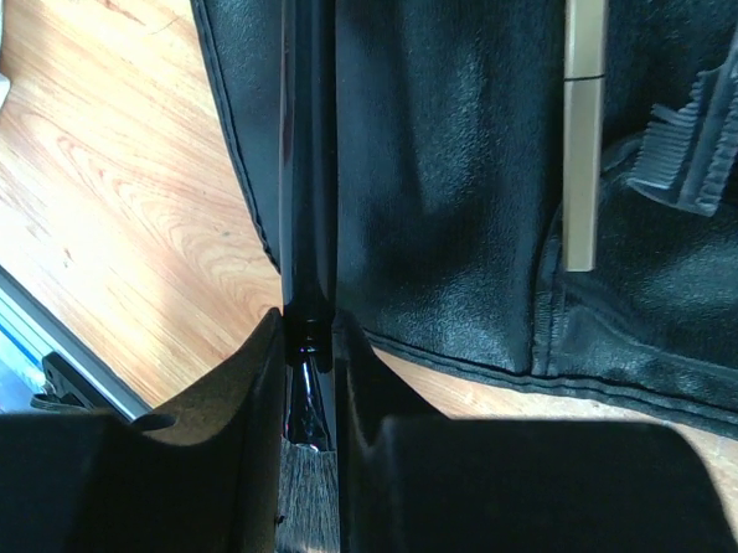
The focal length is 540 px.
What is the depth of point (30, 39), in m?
0.221
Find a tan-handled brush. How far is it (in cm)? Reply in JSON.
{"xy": [587, 8], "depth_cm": 9.3}
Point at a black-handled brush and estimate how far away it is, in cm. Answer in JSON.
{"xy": [309, 233], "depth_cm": 12.7}
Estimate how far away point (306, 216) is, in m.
0.126
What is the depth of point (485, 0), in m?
0.106
